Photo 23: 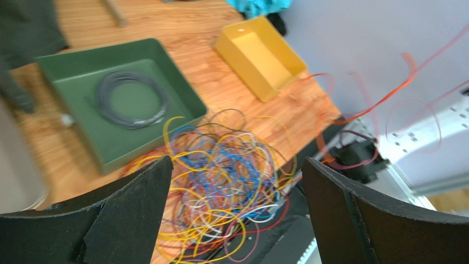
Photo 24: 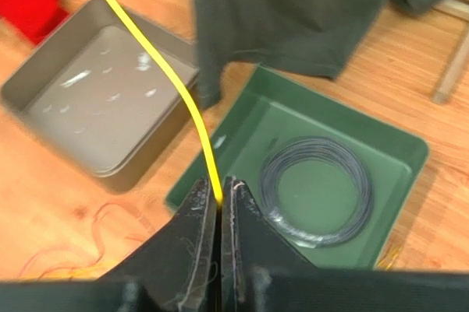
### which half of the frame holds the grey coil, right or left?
right

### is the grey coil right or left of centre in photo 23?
left

